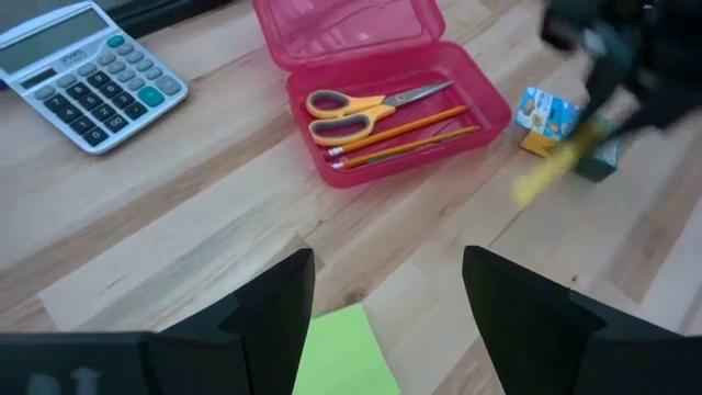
gripper-frame in-plane end effector move to the yellow-handled scissors seen at x=362, y=111 ... left by 0.002m and up by 0.015m
